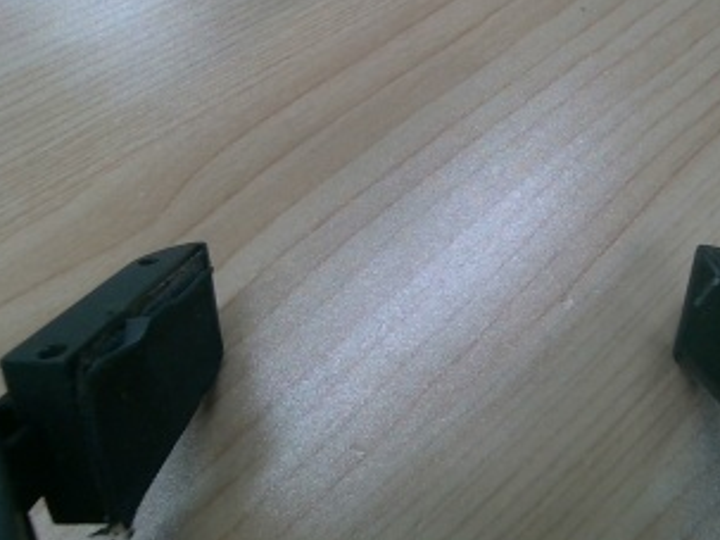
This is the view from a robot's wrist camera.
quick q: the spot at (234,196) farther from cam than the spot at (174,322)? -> Yes
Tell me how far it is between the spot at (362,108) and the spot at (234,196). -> 0.037 metres
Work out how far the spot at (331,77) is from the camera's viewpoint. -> 0.132 metres
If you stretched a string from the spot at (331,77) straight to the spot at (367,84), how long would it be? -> 0.009 metres
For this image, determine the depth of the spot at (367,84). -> 0.130 metres
